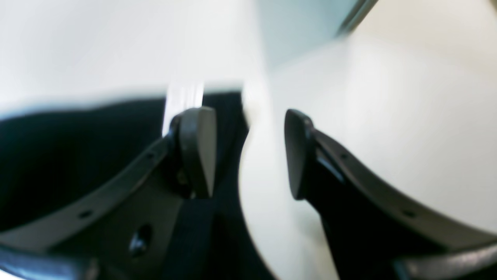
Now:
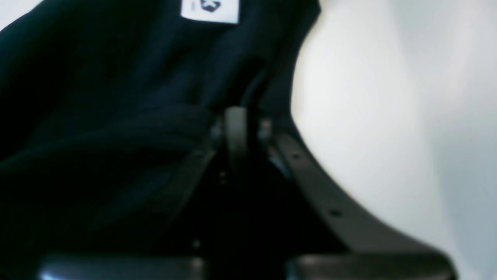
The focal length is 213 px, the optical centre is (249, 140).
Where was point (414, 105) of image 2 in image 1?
[272, 159]
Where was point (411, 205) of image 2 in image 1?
[270, 211]
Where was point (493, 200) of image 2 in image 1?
[307, 204]
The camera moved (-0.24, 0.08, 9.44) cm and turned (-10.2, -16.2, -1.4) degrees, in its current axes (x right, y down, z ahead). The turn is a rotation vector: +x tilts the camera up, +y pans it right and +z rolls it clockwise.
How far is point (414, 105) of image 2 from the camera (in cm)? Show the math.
Match in image 1: (272, 159)
Lens distortion: small
Without the rotation = (272, 159) rotated by (10.2, 16.2, 1.4) degrees = (337, 122)
Parallax in x = 337 - 414 = -77 px
Pixels from centre = 337 - 249 = 88 px
Depth = (focal length × move right - pixels from centre × move ahead) / parallax = (213 × (-0.24) - 88 × 9.44) / (-77) = (-51.12 - 830.72) / (-77) = -881.84 / (-77) = 11.5 cm
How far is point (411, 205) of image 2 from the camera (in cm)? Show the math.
Match in image 1: (270, 211)
Lens distortion: small
Without the rotation = (270, 211) rotated by (10.2, 16.2, 1.4) degrees = (331, 175)
Parallax in x = 331 - 411 = -80 px
Pixels from centre = 331 - 249 = 82 px
Depth = (focal length × move right - pixels from centre × move ahead) / parallax = (213 × (-0.24) - 82 × 9.44) / (-80) = (-51.12 - 774.08) / (-80) = -825.2 / (-80) = 10.3 cm
